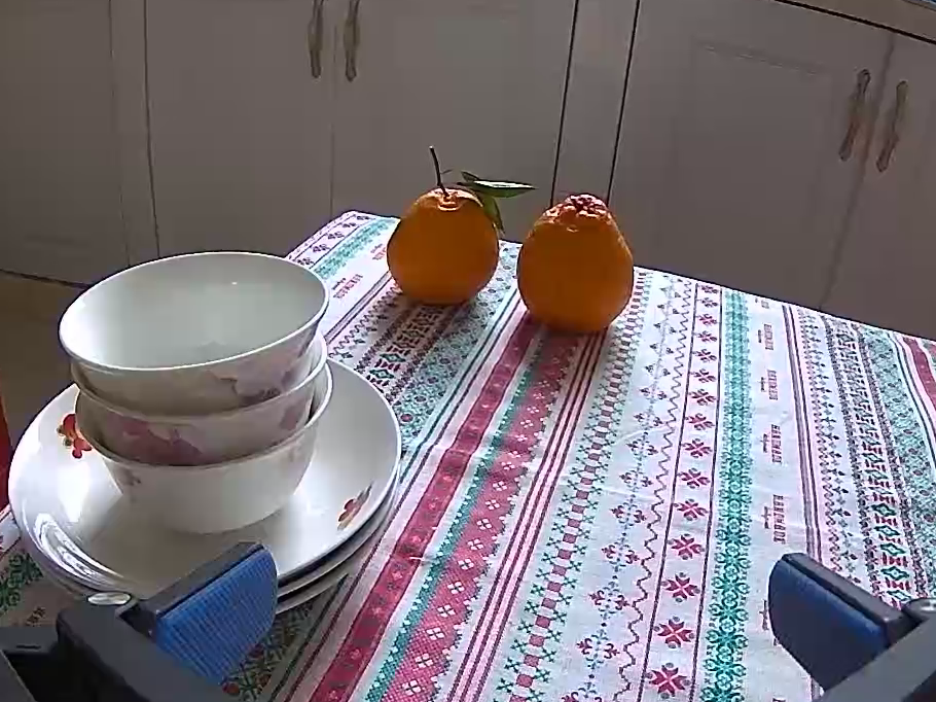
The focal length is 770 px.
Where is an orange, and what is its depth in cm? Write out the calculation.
Location: (577, 254)
Edge pixels: (544, 214), (604, 328)
Size in the image = √((604 − 544)² + (328 − 214)²) = 129 px
Actual size ≈ 8.7 cm
Depth = focal length × actual size ÷ size in the image = 770 × 8.7 ÷ 129 = 51.9 cm
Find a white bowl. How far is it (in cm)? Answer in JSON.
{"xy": [205, 334], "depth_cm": 31.4}
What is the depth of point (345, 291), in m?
0.549
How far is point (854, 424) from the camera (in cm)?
47.9
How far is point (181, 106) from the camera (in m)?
1.185
